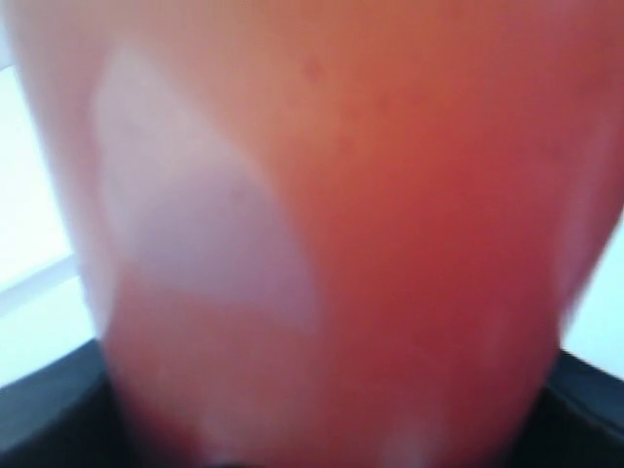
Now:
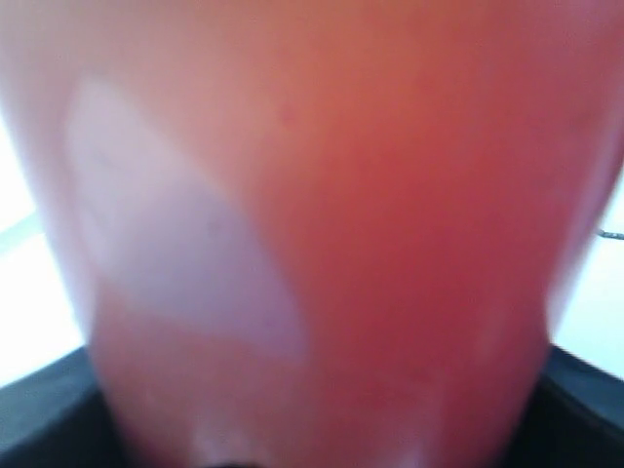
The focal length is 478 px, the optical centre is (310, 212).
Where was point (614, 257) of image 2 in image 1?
out of view
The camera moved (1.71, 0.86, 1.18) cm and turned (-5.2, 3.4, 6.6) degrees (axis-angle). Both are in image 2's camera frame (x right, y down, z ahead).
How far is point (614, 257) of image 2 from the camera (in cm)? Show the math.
Same point in image 1: out of view, so can't triangulate
Estimated depth ~ 32.5 cm
